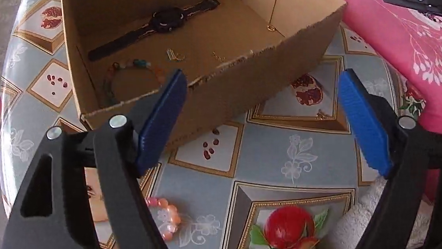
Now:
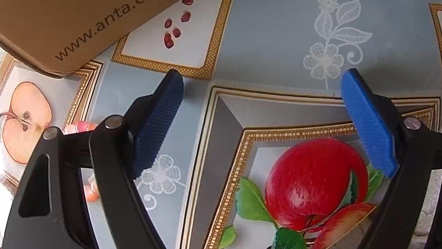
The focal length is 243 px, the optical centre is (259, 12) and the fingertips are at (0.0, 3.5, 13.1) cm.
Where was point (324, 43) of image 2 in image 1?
[292, 161]
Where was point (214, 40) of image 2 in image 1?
[234, 156]
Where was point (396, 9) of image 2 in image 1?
[333, 142]
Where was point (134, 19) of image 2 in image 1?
[184, 141]
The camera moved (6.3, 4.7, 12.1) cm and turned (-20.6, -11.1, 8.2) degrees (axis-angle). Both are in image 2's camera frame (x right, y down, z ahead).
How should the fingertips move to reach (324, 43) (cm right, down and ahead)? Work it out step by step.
Same point in image 1: (292, 161)
Lens distortion: too large to triangulate
Depth: about 13.6 cm
Right of the camera = (x - centre x) * depth / focal length = (324 - 259) * 13.6 / 243 = 3.6 cm
Down from the camera = (y - centre y) * depth / focal length = (43 - 12) * 13.6 / 243 = 1.7 cm
From the fingertips = (right, down, depth) - fingertips = (3.6, 1.7, 13.6) - (0.0, 3.5, 13.1) = (3.6, -1.8, 0.5) cm
Is that point where the fingertips would close? maybe
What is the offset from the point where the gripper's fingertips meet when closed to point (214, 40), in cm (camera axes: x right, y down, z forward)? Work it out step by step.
Same point in image 1: (234, 156)
Lens distortion: large, but it has little effect on this depth
Corrected for the turn = (234, 156) rotated by (20.6, 11.1, -8.2) degrees = (294, 54)
Disparity in x = 294 - 214 = 80 px
Pixels from centre = 294 - 259 = 35 px
Depth = (focal length * move right - pixels from centre * move ahead) / disparity = (243 * 6.3 - 35 * 12.1) / 80 = (1530.9 - 423.5) / 80 = 1107.4 / 80 = 13.8 cm
Right of the camera = (x - centre x) * depth / focal length = (214 - 259) * 13.8 / 243 = -2.6 cm
Down from the camera = (y - centre y) * depth / focal length = (40 - 12) * 13.8 / 243 = 1.6 cm
From the fingertips = (right, down, depth) - fingertips = (-2.6, 1.6, 13.8) - (0.0, 3.5, 13.1) = (-2.6, -1.9, 0.7) cm
Is that point where the fingertips would close? maybe
